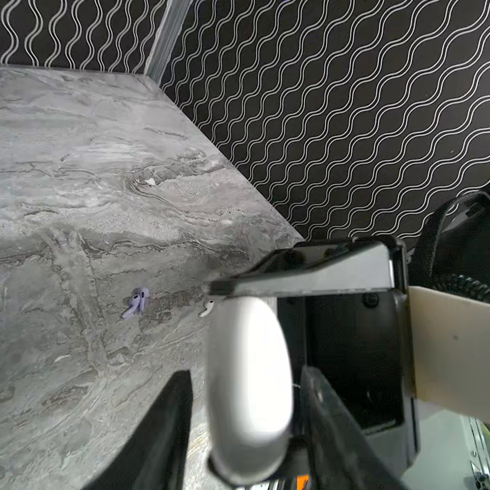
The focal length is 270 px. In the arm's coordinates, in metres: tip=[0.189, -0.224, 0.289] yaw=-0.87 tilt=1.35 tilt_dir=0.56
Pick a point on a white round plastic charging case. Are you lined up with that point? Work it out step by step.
White round plastic charging case: at (247, 381)
Where the gripper would land, going straight down: (246, 387)
Error right in the image ≈ -0.013 m
Error up in the image ≈ -0.008 m (measured in the arm's xy plane; from this camera angle, the point appears above the landing spot)
Image right, in the arm's axes = (cos(yaw), sin(yaw)) = (cos(-0.87), sin(-0.87)) = (0.645, -0.764)
Image up, in the arm's axes = (-sin(yaw), cos(yaw)) = (0.764, 0.645)
Move = error right · image right + error up · image up = -0.013 · (0.645, -0.764) + (-0.008) · (0.764, 0.645) = (-0.014, 0.005) m
Goal = tip + move = (0.189, -0.224) + (-0.014, 0.005) = (0.175, -0.219) m
Length of the move = √((-0.014)² + 0.005²) = 0.015 m
Lined up (within 0.02 m)? 0.015 < 0.02, so yes
